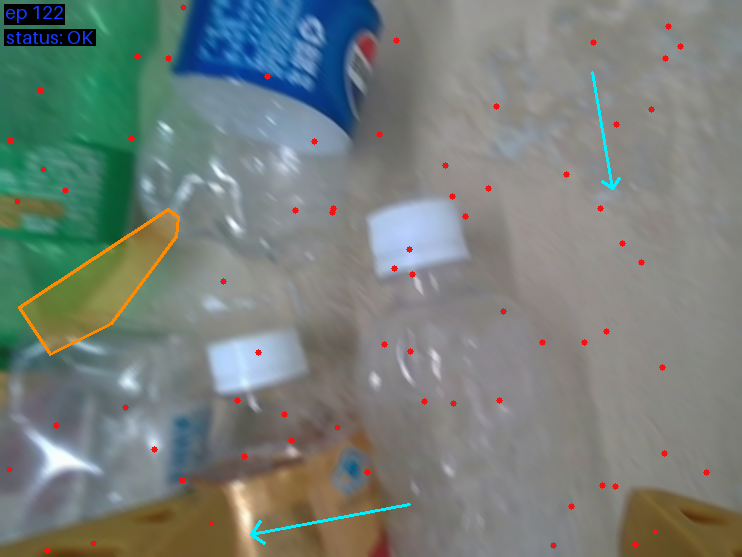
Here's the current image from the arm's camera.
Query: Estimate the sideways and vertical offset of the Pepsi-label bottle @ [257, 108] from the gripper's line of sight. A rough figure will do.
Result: Left by 0.05 m, up by 0.06 m
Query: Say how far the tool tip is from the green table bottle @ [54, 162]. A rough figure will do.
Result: Around 0.15 m
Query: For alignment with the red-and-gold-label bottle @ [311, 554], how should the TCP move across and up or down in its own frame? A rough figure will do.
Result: Left by 0.03 m, down by 0.06 m
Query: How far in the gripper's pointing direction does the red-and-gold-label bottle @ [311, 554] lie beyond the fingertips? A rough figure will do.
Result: Around 0.04 m
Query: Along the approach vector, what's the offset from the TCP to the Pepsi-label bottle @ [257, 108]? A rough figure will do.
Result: Around 0.09 m
